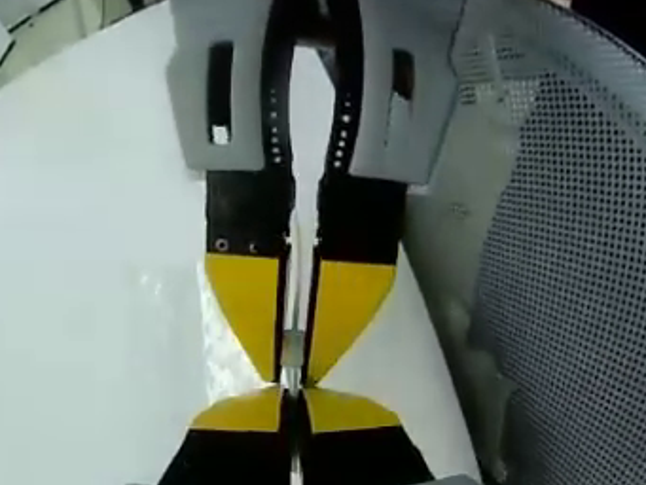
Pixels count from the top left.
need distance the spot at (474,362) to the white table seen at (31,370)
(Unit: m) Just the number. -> 0.369
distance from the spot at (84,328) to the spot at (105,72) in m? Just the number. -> 0.413
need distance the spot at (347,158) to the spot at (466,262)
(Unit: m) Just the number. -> 0.182
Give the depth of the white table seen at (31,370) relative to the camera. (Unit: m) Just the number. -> 0.284
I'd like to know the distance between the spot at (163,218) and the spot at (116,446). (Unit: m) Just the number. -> 0.201
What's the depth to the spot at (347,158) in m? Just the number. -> 0.111
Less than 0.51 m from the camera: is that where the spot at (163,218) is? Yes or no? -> Yes.
